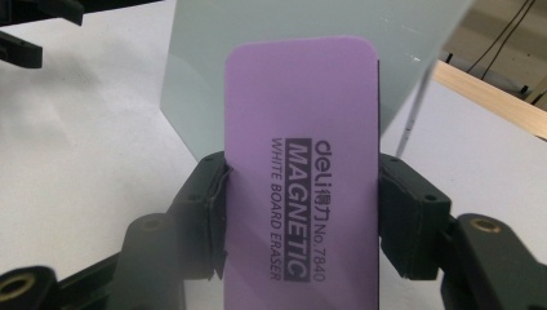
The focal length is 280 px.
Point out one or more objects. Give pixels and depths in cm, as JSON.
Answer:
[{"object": "eraser", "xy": [299, 175], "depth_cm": 8.0}]

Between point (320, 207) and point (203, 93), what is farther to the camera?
point (203, 93)

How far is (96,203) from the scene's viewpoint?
0.709ft

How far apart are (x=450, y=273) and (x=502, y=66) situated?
63.43 inches

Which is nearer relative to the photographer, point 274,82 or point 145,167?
point 274,82

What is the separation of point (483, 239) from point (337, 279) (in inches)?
1.39

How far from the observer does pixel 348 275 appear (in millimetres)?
75

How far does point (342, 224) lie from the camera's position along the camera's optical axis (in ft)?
0.251

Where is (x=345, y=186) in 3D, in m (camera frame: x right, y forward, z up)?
(0.020, 0.077, -0.009)

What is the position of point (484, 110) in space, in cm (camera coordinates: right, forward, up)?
(24.5, 32.2, 5.1)

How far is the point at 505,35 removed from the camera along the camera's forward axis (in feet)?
3.944

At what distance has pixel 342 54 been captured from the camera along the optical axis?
0.263ft

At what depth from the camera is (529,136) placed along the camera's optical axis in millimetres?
296

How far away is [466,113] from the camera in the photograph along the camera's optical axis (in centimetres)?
31.8

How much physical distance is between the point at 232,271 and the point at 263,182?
0.029 metres

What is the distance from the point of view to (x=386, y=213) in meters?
0.079

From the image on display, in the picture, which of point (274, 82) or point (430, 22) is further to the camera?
point (430, 22)

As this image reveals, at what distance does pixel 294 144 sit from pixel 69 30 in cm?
47.3
